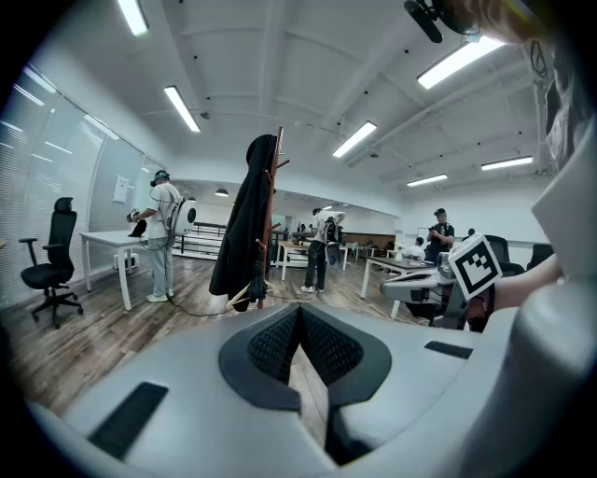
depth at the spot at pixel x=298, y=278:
318cm
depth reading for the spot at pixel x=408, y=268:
162cm
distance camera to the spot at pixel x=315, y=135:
320cm
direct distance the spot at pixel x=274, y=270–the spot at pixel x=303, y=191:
241cm
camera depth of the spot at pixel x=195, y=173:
331cm
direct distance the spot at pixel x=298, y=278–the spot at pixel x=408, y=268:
222cm
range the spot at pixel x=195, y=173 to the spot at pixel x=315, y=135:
351cm
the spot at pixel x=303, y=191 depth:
409cm
